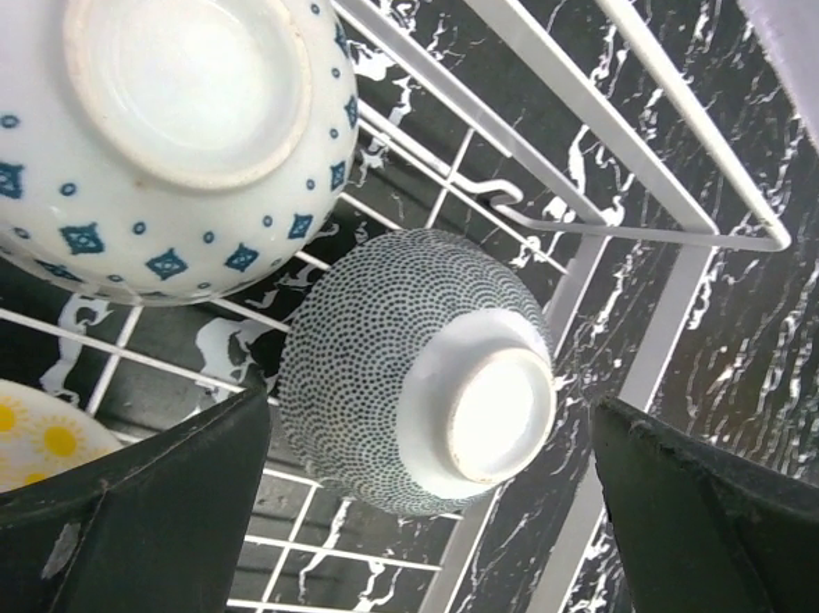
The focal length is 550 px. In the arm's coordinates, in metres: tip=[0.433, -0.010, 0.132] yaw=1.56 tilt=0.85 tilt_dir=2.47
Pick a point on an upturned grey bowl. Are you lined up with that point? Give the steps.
Upturned grey bowl: pixel (405, 373)
Going straight down, the gripper lands at: (375, 374)
Offset right in the picture ~ 0.008 m
Offset up in the picture ~ 0.000 m
Picture right, in the arm's axes = (cos(yaw), sin(yaw)) = (cos(1.56), sin(1.56)) = (0.011, 1.000)
Picture up, in the arm's axes = (-sin(yaw), cos(yaw)) = (-1.000, 0.011)
Move = offset right * picture right + offset up * picture up = 0.008 * (0.011, 1.000) + 0.000 * (-1.000, 0.011) = (0.000, 0.008) m
New position = tip + move = (0.433, -0.010) + (0.000, 0.008) = (0.433, -0.002) m
Distance to move = sqrt(0.000**2 + 0.008**2) = 0.008 m
Lined up (within 0.02 m)? 0.008 < 0.02, so yes
